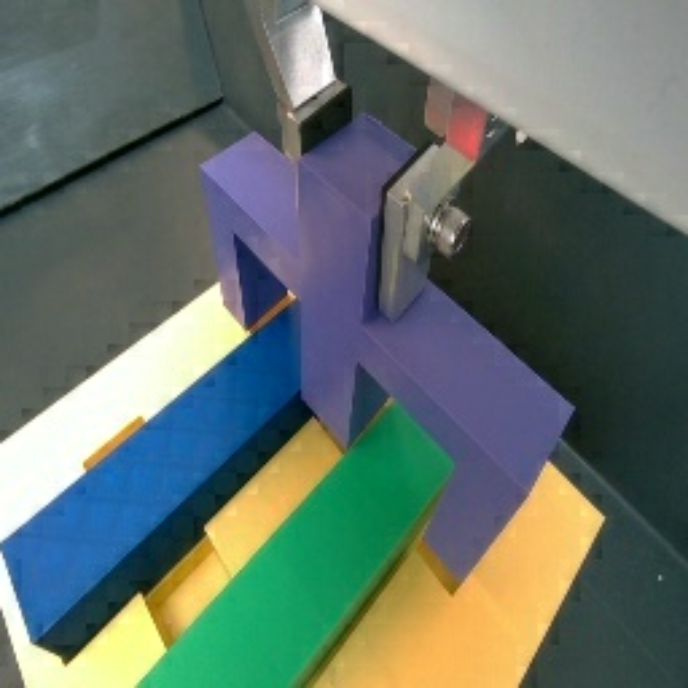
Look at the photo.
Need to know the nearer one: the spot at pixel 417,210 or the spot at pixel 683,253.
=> the spot at pixel 417,210
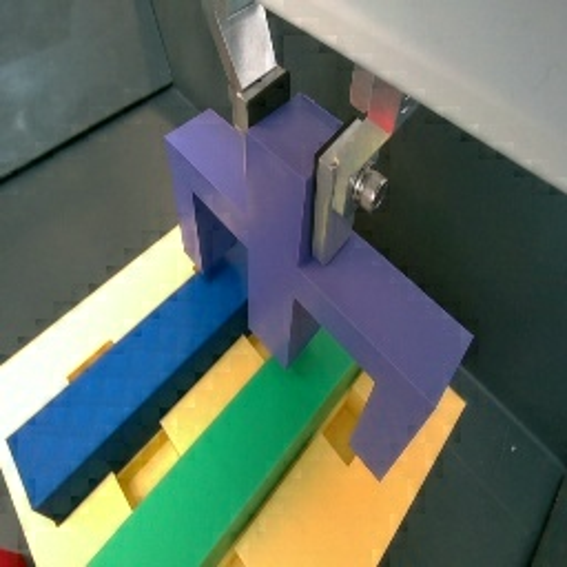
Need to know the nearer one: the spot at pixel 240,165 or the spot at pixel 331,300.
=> the spot at pixel 331,300
